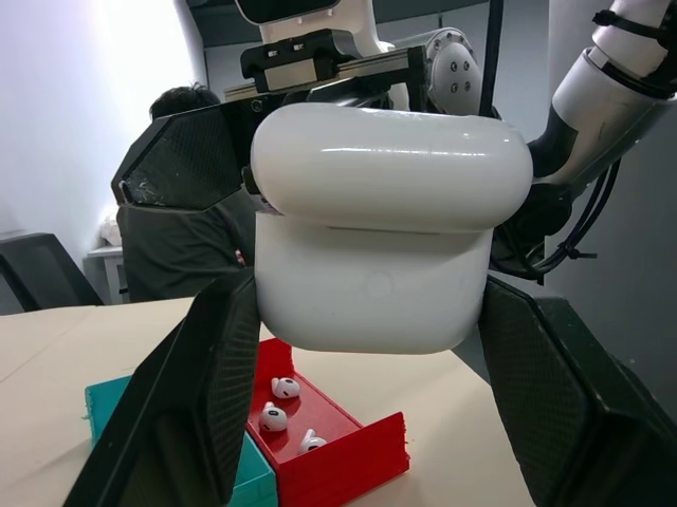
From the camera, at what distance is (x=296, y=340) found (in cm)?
8.8

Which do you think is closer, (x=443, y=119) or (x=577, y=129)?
(x=443, y=119)

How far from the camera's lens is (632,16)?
238 millimetres

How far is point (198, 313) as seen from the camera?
7.5 centimetres

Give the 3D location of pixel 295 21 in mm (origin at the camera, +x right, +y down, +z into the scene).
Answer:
(-13, -83, 146)

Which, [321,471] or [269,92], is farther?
[321,471]

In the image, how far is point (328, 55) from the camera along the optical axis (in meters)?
0.137

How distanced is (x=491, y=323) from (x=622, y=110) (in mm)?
258

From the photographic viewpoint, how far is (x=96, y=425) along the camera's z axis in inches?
11.24

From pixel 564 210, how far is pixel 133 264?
894 mm

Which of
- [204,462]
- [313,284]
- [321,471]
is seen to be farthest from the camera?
[321,471]

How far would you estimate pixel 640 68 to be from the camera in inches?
9.60

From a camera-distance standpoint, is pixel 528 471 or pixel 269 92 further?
pixel 269 92

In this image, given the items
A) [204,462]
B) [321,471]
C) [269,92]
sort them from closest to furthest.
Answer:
[204,462] < [269,92] < [321,471]

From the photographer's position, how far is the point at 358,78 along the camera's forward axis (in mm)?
137

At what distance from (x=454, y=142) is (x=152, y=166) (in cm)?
6.8

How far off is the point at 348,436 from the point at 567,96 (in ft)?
0.880

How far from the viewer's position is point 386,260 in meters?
0.084

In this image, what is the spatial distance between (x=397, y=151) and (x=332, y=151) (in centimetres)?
1.1

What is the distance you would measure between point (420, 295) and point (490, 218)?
0.021 m

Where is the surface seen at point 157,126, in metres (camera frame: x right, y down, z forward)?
(-0.050, -0.037, 0.117)

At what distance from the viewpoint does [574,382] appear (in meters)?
0.059

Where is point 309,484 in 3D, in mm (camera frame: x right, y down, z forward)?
(-12, 113, 202)
